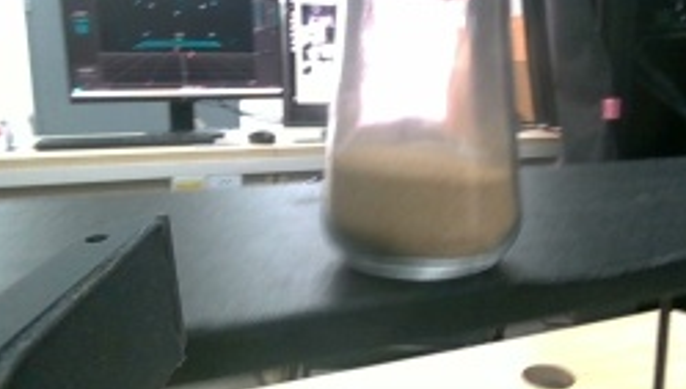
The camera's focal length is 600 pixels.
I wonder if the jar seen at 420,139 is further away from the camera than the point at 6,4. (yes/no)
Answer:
No.
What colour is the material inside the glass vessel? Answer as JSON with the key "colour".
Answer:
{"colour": "brown"}
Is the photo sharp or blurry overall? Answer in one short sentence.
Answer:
The photo is rather blurry overall.
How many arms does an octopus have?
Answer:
Eight arms
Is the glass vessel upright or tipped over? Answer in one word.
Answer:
Upright
